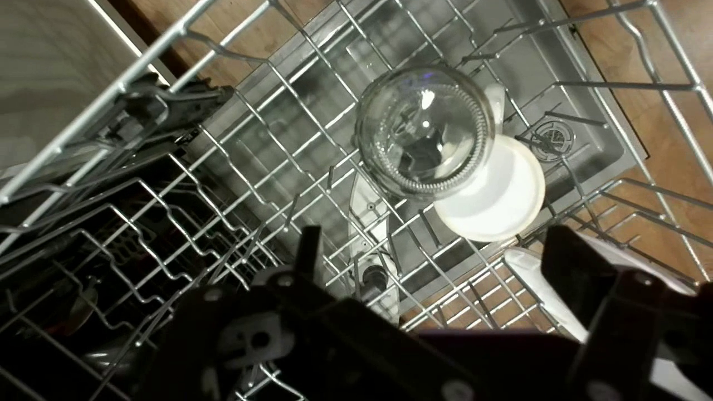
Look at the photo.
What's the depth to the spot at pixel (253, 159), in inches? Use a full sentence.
The spot at pixel (253, 159) appears at a camera distance of 15.9 inches.
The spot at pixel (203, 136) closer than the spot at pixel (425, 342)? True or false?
false
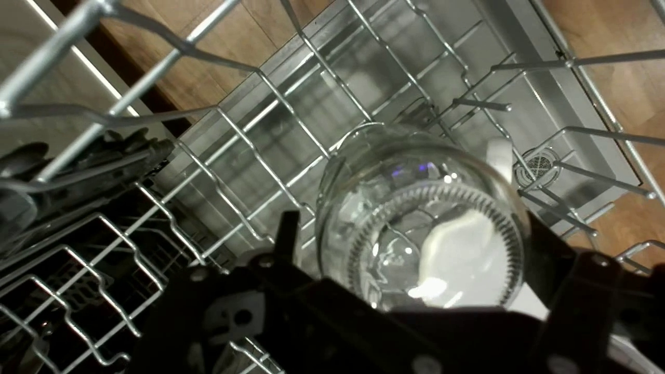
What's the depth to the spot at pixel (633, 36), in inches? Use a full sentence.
The spot at pixel (633, 36) appears at a camera distance of 31.9 inches.
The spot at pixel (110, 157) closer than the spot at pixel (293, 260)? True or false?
false
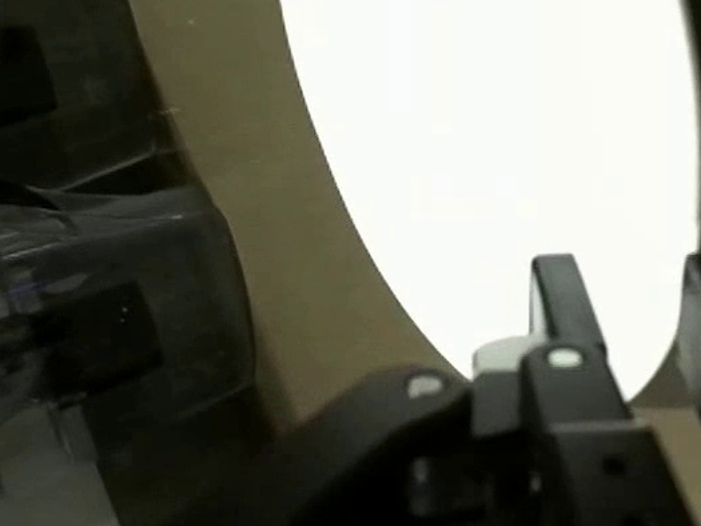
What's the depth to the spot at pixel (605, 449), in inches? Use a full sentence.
The spot at pixel (605, 449) appears at a camera distance of 3.9 inches.
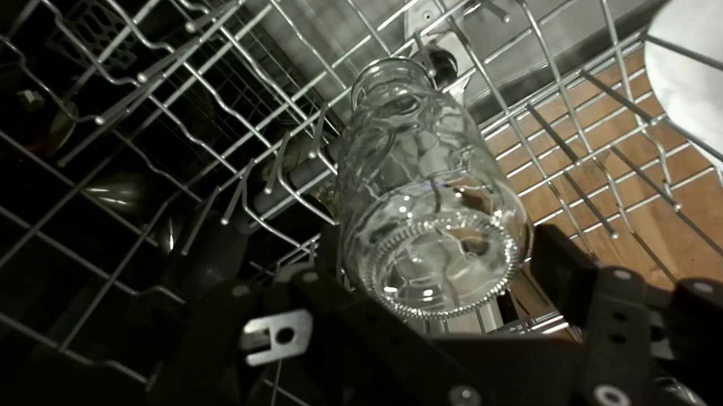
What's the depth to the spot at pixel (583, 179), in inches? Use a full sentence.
The spot at pixel (583, 179) appears at a camera distance of 14.6 inches.
